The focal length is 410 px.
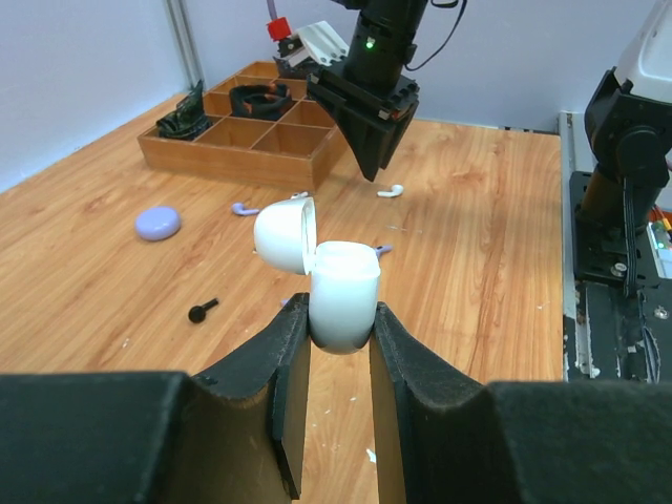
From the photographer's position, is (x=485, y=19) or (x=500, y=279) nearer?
(x=500, y=279)

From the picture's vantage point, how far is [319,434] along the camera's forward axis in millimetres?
288

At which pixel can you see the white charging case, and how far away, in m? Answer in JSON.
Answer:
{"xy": [344, 299], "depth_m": 0.113}

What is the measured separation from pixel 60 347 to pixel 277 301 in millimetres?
192

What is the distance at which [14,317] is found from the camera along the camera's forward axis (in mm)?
383

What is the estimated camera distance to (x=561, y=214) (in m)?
0.469

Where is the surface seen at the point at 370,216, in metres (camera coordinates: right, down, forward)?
(0.032, -0.045, 0.480)

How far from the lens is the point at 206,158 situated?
54.1 cm

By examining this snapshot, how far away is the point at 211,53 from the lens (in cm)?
84.2

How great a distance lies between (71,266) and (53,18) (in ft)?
1.391

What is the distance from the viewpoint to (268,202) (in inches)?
20.15

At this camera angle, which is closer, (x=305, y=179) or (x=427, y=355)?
(x=427, y=355)

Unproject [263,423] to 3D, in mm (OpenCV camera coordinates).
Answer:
(-12, 25, 61)

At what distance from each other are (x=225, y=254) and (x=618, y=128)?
0.393 metres

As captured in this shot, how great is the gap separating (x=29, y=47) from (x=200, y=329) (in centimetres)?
53.2

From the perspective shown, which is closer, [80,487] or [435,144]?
[80,487]

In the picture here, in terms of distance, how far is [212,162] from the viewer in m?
0.543

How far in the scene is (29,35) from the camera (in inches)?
22.77
